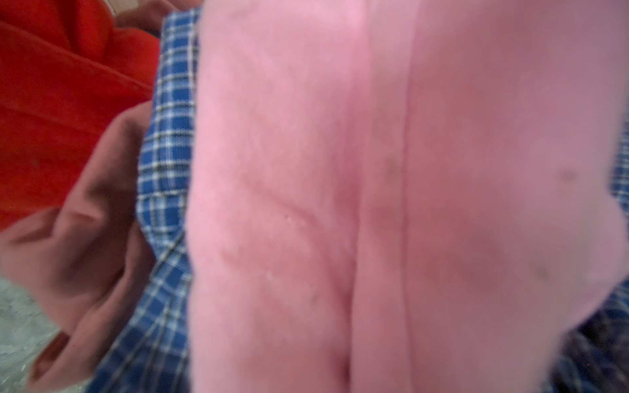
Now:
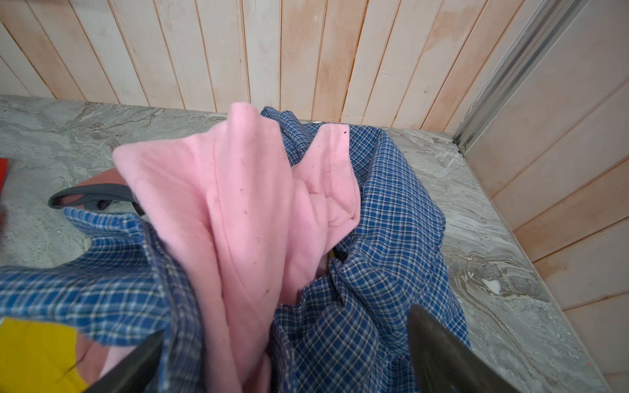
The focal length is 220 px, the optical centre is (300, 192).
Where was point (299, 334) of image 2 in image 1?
moved
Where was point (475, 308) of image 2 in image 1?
out of view
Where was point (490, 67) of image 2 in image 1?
out of view
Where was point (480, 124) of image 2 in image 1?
out of view
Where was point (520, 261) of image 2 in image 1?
out of view
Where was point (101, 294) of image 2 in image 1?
moved
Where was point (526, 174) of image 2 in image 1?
out of view
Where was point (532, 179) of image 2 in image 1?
out of view
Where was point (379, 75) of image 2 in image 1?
out of view
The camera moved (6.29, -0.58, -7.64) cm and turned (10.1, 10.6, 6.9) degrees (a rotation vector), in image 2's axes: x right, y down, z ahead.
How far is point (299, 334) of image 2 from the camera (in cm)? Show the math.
Same point in image 1: it moved, so can't triangulate
Estimated depth ~ 12.7 cm
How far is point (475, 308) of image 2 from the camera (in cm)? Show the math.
Same point in image 1: out of view, so can't triangulate
Estimated depth ~ 26.2 cm
